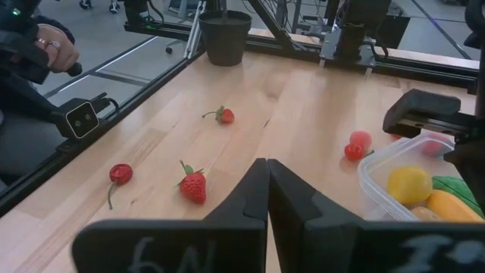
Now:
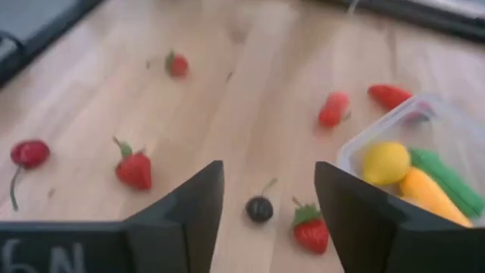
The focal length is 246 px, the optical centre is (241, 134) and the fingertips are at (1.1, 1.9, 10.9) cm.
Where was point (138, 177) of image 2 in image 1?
[196, 191]
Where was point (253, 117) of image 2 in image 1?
[287, 152]
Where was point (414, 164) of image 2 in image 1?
[438, 188]
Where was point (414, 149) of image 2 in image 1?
[439, 176]
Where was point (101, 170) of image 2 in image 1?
[167, 188]
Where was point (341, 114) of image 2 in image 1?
[364, 148]
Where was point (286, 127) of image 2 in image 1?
[316, 159]
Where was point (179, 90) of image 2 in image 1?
[226, 134]
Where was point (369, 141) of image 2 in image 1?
[386, 163]
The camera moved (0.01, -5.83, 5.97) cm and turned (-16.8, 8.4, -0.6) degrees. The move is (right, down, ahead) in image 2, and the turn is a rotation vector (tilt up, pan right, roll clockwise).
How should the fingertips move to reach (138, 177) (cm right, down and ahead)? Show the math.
In image 1: (196, 191)
Lens distortion: small
With the camera's turn undone = (196, 191) rotated by (16.8, -8.4, 0.6) degrees = (159, 118)
Disparity in y = 118 − 177 = -59 px
Pixels from centre = 118 − 134 = -16 px
Depth = (focal length × move down − pixels from centre × move ahead) ÷ disparity = (246 × (-5.83) − (-16) × 5.97) ÷ (-59) = (-1434.18 − (-95.52)) ÷ (-59) = -1338.66 ÷ (-59) = 22.7 cm
Right of the camera = (x − centre x) × depth ÷ focal length = (138 − 241) × 22.7 ÷ 246 = -9.5 cm
Down from the camera = (y − centre y) × depth ÷ focal length = (177 − 134) × 22.7 ÷ 246 = 4.0 cm
From the fingertips = (right, down, depth) − fingertips = (-9.5, 4.0, 22.7) − (1.1, 1.9, 10.9) = (-10.6, 2.1, 11.8) cm
Is that point where the fingertips would close? no
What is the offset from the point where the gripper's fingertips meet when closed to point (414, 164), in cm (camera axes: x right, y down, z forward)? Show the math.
In image 1: (438, 188)
Lens distortion: small
With the camera's turn undone = (438, 188) rotated by (16.8, -8.4, 0.6) degrees = (381, 115)
Disparity in y = 115 − 164 = -49 px
Pixels from centre = 115 − 134 = -19 px
Depth = (focal length × move down − pixels from centre × move ahead) ÷ disparity = (246 × (-5.83) − (-19) × 5.97) ÷ (-49) = (-1434.18 − (-113.43)) ÷ (-49) = -1320.75 ÷ (-49) = 27.0 cm
Right of the camera ≈ 19.2 cm
Down from the camera ≈ 3.3 cm
From the fingertips = (right, down, depth) − fingertips = (19.2, 3.3, 27.0) − (1.1, 1.9, 10.9) = (18.1, 1.4, 16.1) cm
Is that point where the fingertips would close? no
